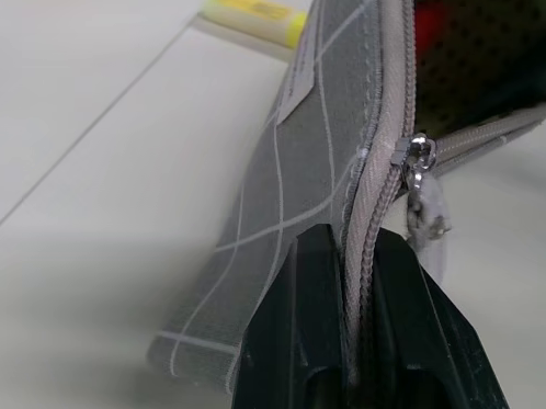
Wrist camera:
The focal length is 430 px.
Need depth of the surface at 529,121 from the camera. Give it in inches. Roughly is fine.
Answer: Approx. 5 in
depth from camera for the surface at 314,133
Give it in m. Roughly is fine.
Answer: Approx. 0.12 m
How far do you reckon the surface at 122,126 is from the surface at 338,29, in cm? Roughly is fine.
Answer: Approx. 17 cm
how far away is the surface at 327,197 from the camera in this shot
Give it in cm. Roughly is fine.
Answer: Approx. 9 cm
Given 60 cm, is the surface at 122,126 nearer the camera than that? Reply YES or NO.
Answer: YES
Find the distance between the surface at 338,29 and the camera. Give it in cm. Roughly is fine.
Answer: Approx. 11 cm
